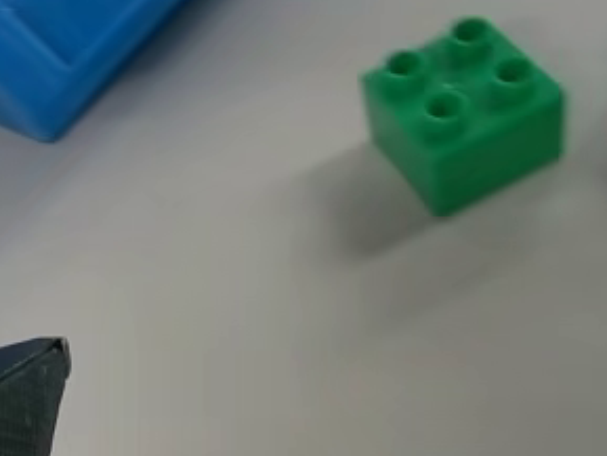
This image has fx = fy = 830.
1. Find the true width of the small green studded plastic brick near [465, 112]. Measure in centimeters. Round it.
4 cm.
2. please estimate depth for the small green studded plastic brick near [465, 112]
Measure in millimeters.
160 mm.
